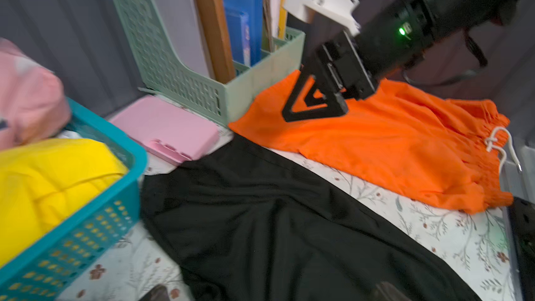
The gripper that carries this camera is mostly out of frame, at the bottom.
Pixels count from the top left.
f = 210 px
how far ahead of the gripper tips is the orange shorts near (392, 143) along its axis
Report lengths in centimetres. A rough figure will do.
35 centimetres more.
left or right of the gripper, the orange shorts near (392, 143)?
Right, no doubt.
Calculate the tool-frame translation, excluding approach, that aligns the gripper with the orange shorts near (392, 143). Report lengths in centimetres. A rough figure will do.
Go 25 centimetres to the right and 5 centimetres down.
